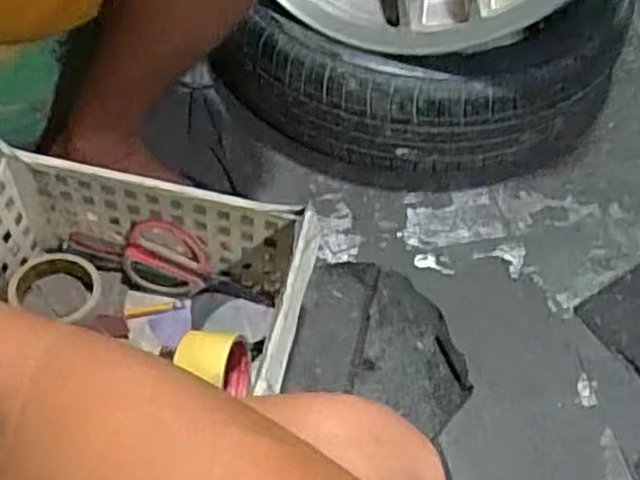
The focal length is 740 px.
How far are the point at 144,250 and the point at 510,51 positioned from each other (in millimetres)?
466

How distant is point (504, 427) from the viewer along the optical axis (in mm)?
727

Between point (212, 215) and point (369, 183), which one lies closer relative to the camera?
point (212, 215)

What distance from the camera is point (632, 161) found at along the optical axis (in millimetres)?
930

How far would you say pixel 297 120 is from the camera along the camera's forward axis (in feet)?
2.906

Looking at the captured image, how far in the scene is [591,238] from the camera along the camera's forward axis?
0.856 metres

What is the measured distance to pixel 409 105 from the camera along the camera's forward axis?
798mm

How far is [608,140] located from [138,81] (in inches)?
22.84

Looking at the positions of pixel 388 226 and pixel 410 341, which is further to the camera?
pixel 388 226

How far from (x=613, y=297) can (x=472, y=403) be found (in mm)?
207

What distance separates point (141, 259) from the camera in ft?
2.513

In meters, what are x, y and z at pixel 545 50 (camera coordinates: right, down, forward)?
(0.251, -0.211, 0.836)

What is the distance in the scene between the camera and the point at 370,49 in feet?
2.636

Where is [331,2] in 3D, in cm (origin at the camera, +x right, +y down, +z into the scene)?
(1.3, -26.4, 82.7)

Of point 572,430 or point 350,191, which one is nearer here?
point 572,430

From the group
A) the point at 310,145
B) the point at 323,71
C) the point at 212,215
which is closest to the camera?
the point at 212,215

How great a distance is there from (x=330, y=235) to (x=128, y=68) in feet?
0.940

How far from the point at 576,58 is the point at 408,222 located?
25.5 cm

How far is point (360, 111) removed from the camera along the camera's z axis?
0.822 meters

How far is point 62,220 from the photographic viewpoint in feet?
2.562

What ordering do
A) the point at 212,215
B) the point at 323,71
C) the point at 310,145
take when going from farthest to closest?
1. the point at 310,145
2. the point at 323,71
3. the point at 212,215

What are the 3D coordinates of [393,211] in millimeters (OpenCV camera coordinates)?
(86, -34, 876)

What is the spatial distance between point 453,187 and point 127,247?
0.393 m
